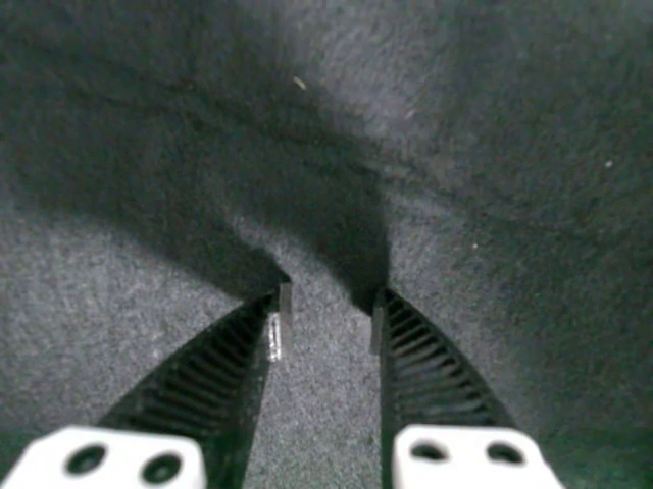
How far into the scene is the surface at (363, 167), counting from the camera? Somewhere near 121 millimeters.
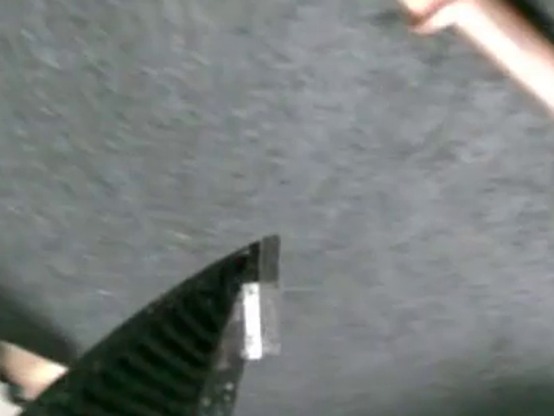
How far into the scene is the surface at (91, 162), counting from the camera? Somewhere near 186 millimeters.
